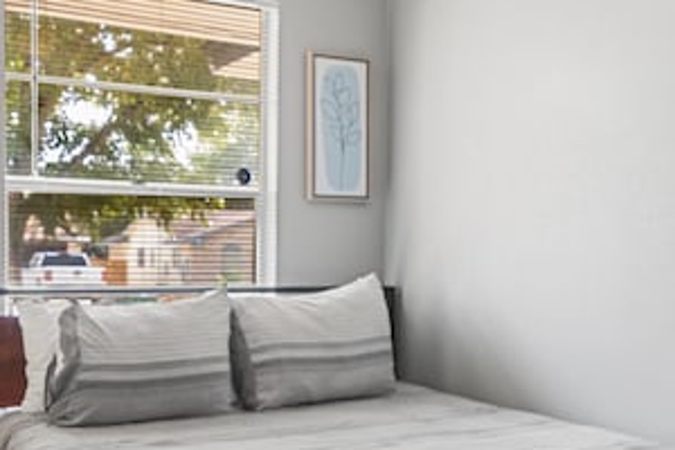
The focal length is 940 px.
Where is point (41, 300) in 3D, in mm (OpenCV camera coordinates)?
(-1006, 259, 3194)

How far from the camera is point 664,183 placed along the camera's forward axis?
8.85ft

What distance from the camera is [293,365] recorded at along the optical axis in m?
3.09

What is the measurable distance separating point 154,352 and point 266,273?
38.1 inches

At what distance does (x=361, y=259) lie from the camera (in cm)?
395

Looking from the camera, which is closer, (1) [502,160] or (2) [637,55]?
(2) [637,55]

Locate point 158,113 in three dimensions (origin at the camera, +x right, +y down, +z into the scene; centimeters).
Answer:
(-67, -41, 355)

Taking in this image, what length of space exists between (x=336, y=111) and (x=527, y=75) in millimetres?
898

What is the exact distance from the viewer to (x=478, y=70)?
3487 mm

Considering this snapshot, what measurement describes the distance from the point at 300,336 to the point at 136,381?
0.61 meters

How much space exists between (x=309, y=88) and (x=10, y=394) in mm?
1635

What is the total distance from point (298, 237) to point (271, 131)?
17.2 inches

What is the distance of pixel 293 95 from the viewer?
3.79 metres

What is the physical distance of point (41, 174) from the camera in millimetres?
3320

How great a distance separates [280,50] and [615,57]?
1.40 meters

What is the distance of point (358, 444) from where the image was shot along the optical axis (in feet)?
8.22

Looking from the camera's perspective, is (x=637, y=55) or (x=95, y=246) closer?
(x=637, y=55)

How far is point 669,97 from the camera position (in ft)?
8.84

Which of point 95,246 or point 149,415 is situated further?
point 95,246

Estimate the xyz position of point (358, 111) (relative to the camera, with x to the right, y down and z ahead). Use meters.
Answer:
(0.09, -0.47, 3.91)

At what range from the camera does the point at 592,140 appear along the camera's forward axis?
296 centimetres
